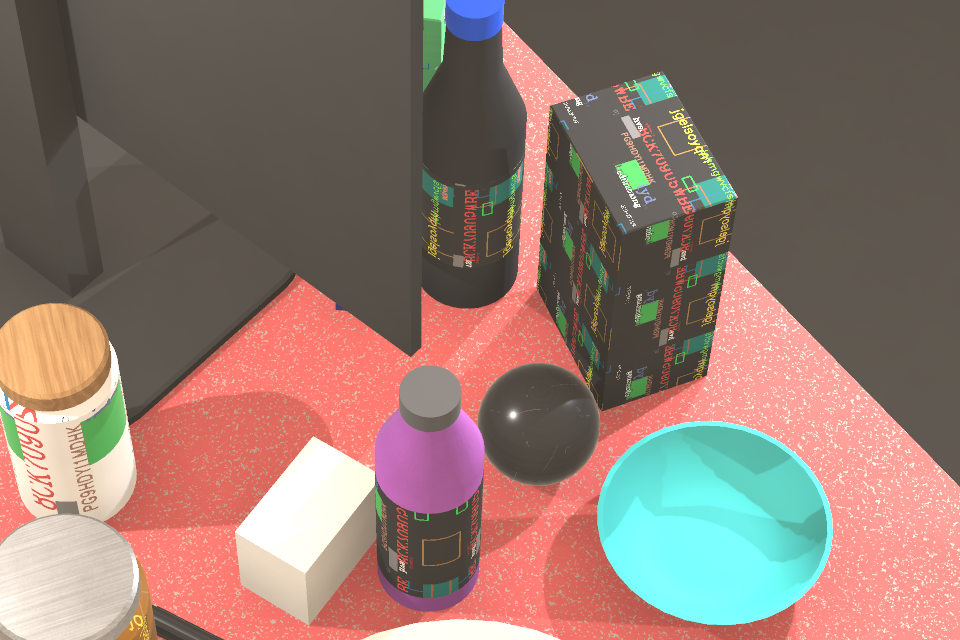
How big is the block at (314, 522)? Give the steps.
Physical span ≈ 8.8 cm
Edge pixels: (259, 594), (360, 464)
Span in pixels = √((360 - 259)² + (594 - 464)²) = 165 px
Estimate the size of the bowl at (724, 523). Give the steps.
Physical span ≈ 12.5 cm
Edge pixels: (597, 523), (831, 523)
Span in pixels = 831 - 597 = 234 px
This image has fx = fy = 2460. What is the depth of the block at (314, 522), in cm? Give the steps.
Distance = focal length × physical span / span in pixels = 2460 × 8.8 / 165 = 131.2 cm
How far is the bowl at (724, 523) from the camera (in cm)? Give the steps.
Distance = focal length × physical span / span in pixels = 2460 × 12.5 / 234 = 131.4 cm
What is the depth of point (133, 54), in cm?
121.1
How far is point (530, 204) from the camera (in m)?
1.462
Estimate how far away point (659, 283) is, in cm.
129.4
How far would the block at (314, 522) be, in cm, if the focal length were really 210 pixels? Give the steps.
Distance = focal length × physical span / span in pixels = 210 × 8.8 / 165 = 11.2 cm
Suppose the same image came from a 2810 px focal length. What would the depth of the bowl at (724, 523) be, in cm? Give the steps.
Distance = focal length × physical span / span in pixels = 2810 × 12.5 / 234 = 150.1 cm
